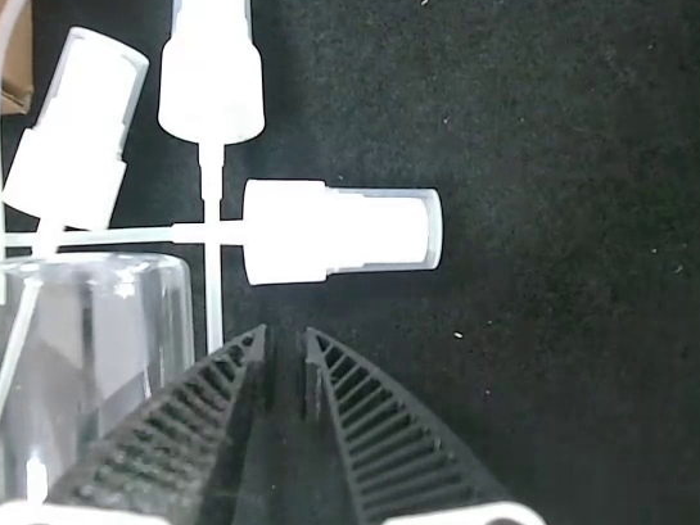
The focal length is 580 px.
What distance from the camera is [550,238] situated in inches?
6.32

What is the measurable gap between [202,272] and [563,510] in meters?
0.115

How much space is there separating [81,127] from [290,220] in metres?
0.055

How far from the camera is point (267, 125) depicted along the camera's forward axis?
0.527 ft

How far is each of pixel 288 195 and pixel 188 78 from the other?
3.7 cm

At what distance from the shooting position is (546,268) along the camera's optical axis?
160 millimetres

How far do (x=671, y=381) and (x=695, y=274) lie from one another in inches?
1.16

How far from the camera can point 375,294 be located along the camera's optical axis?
160mm

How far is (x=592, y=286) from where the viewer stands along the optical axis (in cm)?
16.0

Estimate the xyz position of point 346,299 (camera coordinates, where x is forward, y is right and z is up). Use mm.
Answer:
(160, -1, -10)

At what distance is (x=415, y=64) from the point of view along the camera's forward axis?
161mm

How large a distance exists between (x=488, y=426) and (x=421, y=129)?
83 millimetres

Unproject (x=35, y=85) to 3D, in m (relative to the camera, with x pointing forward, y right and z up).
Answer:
(0.157, -0.087, 0.049)

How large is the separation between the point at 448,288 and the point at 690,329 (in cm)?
6.4

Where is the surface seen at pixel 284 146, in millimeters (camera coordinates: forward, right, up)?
(160, -18, 32)

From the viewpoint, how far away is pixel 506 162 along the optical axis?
16.0cm

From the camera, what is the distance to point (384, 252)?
148mm

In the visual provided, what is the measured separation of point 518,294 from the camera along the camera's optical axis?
16.0 cm
